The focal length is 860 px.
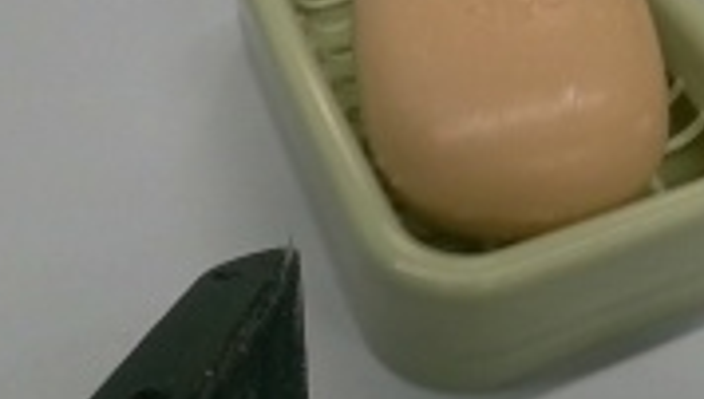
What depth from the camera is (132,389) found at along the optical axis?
0.234 feet

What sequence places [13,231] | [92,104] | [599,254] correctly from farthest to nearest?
1. [92,104]
2. [13,231]
3. [599,254]

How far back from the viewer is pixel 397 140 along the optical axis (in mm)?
150

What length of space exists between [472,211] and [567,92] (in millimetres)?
26

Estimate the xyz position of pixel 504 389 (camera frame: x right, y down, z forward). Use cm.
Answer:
(2.8, 3.5, 15.5)

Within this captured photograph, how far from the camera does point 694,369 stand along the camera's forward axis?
0.153 metres

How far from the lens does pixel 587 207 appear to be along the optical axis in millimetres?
143

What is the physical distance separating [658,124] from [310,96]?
63 mm

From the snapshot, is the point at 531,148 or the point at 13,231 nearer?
the point at 531,148

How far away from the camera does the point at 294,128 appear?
0.171 metres

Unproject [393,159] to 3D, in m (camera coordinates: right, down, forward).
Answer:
(0.008, -0.007, 0.151)

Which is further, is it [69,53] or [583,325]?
[69,53]

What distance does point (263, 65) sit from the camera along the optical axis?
0.189 meters

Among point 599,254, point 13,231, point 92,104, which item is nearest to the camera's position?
point 599,254

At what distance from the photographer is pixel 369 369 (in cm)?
16.1

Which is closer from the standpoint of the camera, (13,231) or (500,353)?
(500,353)

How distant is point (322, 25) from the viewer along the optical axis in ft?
0.646

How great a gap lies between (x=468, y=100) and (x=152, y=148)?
85 mm

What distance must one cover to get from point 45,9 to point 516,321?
0.511 ft

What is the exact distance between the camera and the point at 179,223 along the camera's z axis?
18.8 cm

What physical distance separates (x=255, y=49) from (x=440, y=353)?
3.38 inches

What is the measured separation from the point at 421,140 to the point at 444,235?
0.061 ft

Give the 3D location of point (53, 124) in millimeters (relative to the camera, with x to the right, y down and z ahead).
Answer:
(-67, -17, 210)
